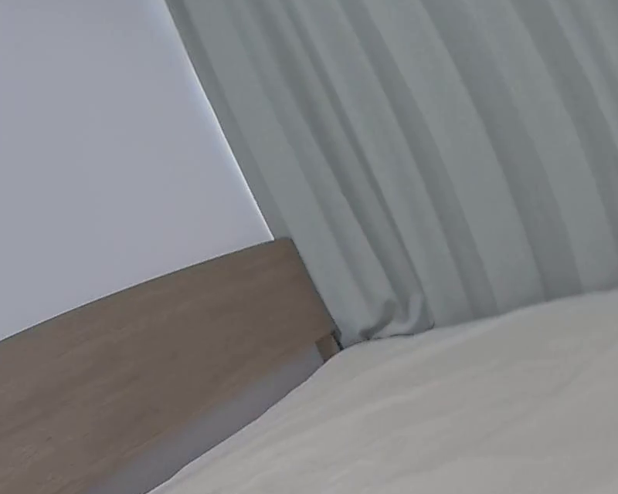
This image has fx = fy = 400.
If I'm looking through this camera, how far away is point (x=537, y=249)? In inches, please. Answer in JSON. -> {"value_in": 38.7}
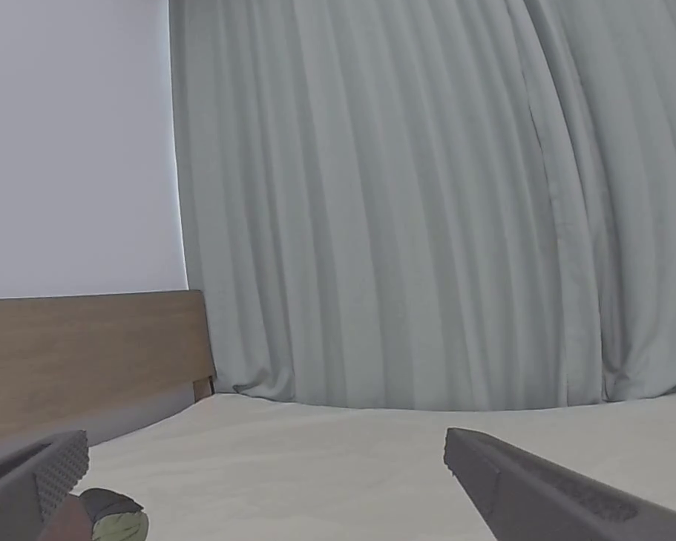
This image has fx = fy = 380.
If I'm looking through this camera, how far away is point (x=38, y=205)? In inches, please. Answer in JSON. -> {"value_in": 40.6}
